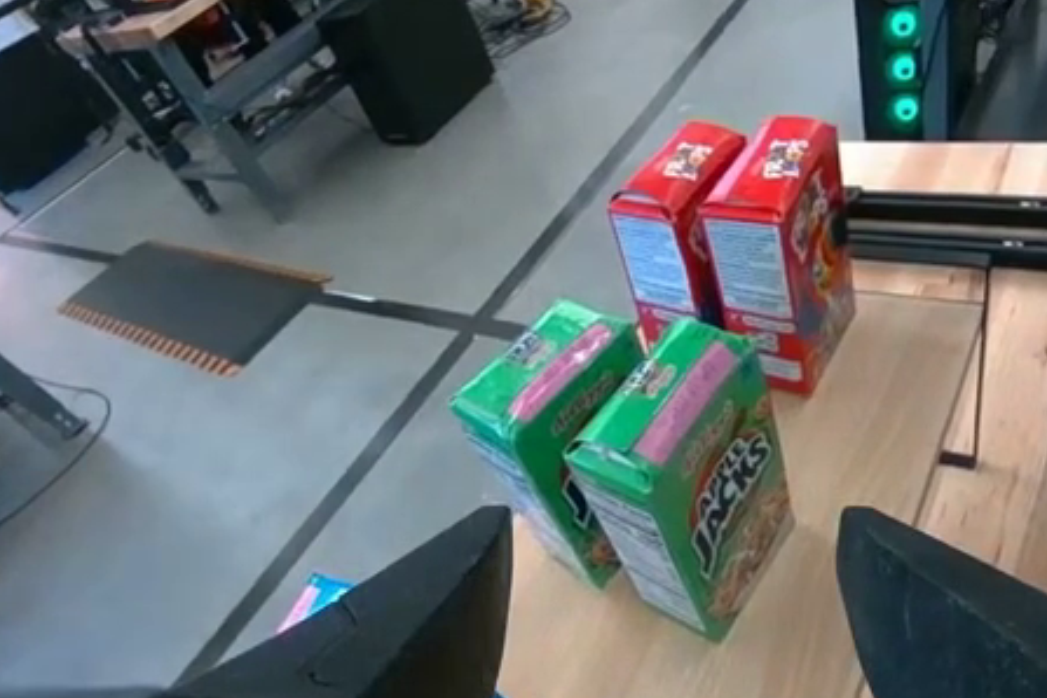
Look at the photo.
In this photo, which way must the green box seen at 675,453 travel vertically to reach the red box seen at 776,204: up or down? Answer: up
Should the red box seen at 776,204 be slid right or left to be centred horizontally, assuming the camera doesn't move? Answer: left
